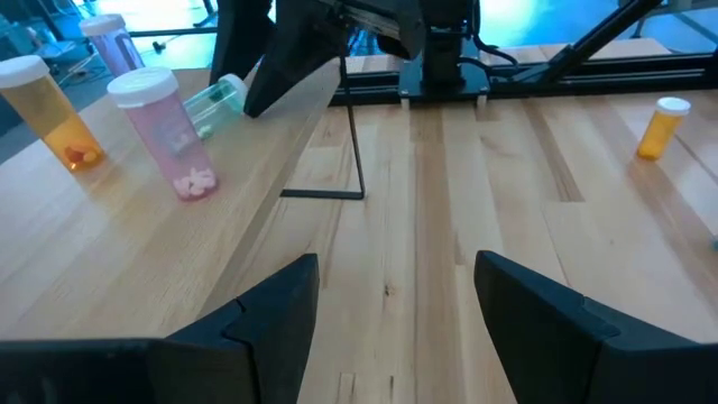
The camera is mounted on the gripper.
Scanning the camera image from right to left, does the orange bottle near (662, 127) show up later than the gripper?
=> No
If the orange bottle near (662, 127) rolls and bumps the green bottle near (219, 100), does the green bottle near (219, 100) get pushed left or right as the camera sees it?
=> Left
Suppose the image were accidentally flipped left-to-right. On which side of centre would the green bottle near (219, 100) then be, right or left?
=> Right
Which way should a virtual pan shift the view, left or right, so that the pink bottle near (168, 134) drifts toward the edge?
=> Right
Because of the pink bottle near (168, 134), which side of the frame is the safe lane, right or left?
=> Right
